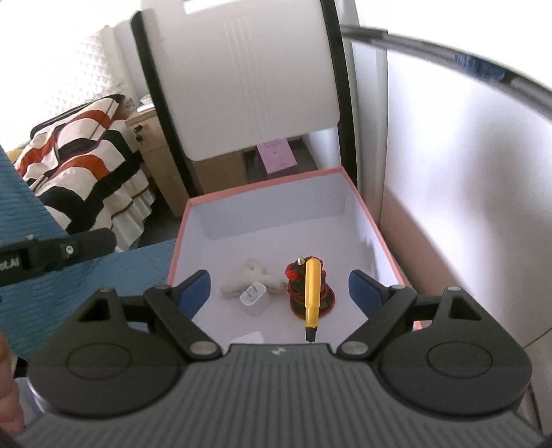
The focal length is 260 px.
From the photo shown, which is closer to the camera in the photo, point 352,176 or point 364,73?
point 364,73

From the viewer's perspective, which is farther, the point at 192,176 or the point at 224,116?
the point at 192,176

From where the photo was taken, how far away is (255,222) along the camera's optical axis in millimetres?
521

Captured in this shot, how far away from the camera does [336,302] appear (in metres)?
0.383

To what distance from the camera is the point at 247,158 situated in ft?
4.346

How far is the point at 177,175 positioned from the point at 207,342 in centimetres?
110.9

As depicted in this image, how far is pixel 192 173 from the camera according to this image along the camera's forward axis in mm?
459

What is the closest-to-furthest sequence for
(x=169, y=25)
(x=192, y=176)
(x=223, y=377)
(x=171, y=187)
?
(x=223, y=377) < (x=169, y=25) < (x=192, y=176) < (x=171, y=187)

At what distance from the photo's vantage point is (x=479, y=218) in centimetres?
20.5

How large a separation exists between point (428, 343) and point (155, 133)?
1.072m

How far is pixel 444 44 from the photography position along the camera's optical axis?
16.5 centimetres

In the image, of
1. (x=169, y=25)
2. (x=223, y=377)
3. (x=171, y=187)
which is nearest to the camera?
(x=223, y=377)

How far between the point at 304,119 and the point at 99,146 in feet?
2.757

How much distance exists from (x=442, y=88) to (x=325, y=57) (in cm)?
23.3

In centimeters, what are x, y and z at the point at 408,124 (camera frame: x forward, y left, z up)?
(28.6, -17.4, 12.9)

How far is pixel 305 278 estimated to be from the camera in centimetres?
33.9

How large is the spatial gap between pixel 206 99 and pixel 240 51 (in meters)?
0.099

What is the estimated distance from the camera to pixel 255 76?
37.0 centimetres

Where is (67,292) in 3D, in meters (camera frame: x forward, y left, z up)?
(0.466, 0.522, -0.176)

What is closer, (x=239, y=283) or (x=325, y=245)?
(x=239, y=283)

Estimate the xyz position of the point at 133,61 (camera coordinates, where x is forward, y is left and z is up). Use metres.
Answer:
(0.982, 0.749, 0.836)

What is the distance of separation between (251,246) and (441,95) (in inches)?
16.40

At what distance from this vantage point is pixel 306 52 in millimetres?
352
